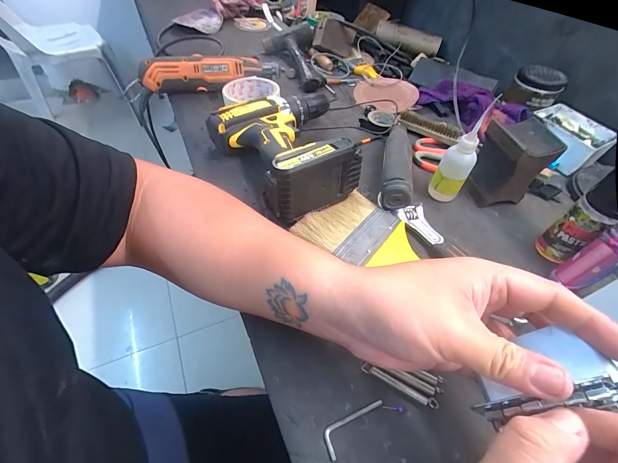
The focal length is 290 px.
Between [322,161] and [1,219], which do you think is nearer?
[1,219]

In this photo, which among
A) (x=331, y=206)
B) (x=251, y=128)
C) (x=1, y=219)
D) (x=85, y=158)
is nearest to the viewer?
(x=1, y=219)

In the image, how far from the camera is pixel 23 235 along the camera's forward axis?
204mm

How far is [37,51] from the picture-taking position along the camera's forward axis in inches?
50.75

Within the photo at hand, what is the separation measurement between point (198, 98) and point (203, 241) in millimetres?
387

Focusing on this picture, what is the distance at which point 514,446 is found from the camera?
0.14 m

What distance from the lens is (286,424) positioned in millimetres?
230

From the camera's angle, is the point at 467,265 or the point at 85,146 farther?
the point at 85,146

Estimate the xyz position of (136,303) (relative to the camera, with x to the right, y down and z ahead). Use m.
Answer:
(-0.605, 0.252, 1.025)

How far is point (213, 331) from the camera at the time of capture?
101.8 centimetres

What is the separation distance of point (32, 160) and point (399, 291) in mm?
270

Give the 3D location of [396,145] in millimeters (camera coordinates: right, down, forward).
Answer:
(119, -118, 399)

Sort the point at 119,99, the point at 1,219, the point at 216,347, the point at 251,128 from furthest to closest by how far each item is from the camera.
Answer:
the point at 119,99, the point at 216,347, the point at 251,128, the point at 1,219

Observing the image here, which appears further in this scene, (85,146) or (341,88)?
(341,88)

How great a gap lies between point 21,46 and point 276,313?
1.81 m

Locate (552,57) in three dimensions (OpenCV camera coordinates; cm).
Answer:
(38.4, -27.4, 46.1)

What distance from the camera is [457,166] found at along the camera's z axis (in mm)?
351

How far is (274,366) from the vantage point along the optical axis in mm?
254

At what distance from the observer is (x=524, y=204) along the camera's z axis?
402 mm

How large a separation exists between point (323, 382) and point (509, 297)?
157mm

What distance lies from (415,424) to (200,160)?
0.40m

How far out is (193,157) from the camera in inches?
16.94

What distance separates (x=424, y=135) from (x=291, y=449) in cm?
46.1
